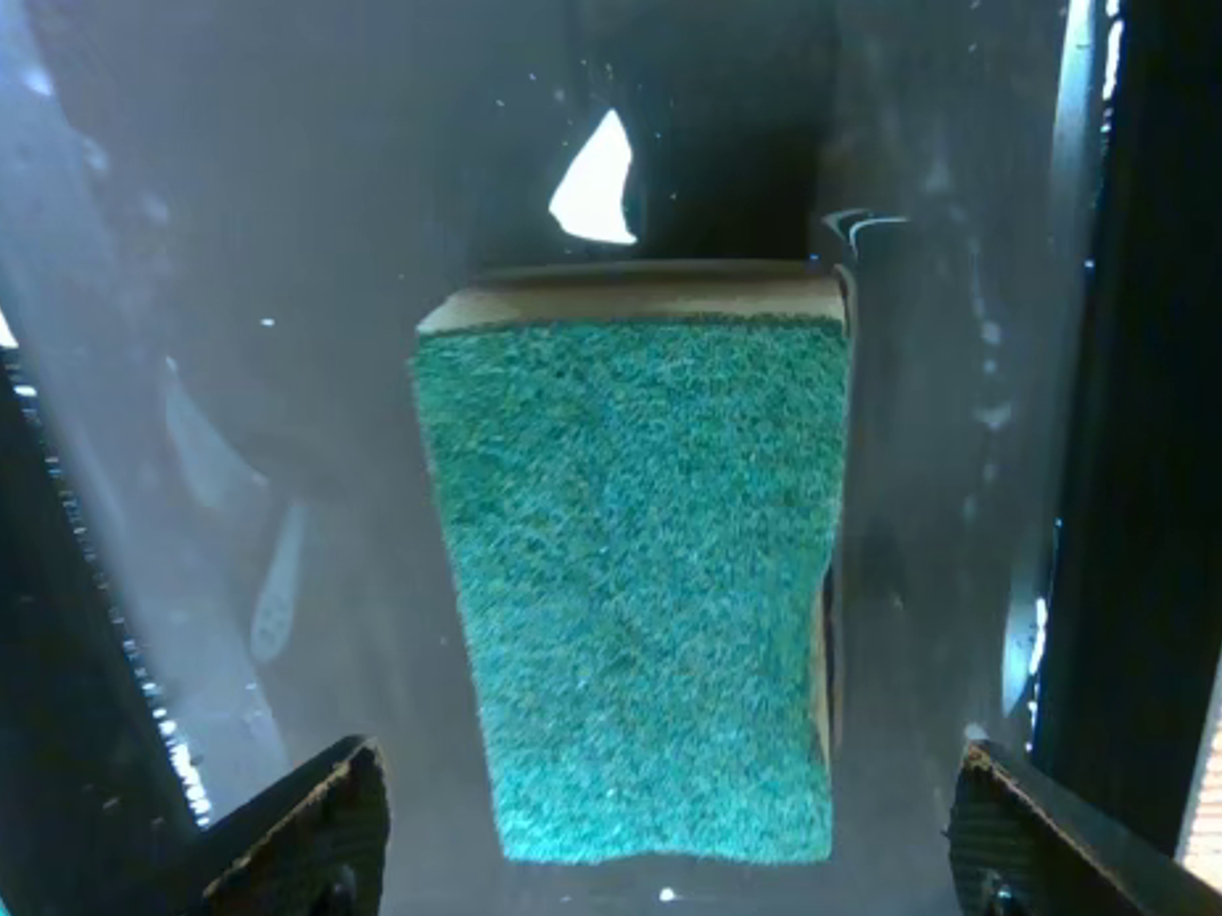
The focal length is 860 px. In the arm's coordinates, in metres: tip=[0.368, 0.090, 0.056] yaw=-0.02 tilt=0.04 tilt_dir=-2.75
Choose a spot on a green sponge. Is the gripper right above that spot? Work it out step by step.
Green sponge: pixel (634, 436)
Spot straight below the gripper: (674, 620)
Gap right in the image: about -0.006 m
Gap up in the image: about 0.028 m
Image right, in the arm's axes = (cos(yaw), sin(yaw)) = (cos(-0.02), sin(-0.02)) = (1.000, -0.020)
Image up, in the arm's axes = (-sin(yaw), cos(yaw)) = (0.020, 1.000)
Move = gap right * image right + gap up * image up = -0.006 * (1.000, -0.020) + 0.028 * (0.020, 1.000) = (-0.005, 0.028) m
Target = tip + move = (0.368, 0.090) + (-0.005, 0.028) = (0.363, 0.118) m
Distance to move = sqrt((-0.005)^2 + 0.028^2) = 0.028 m
Lined up (within 0.02 m)? 0.028 >= 0.02, so no
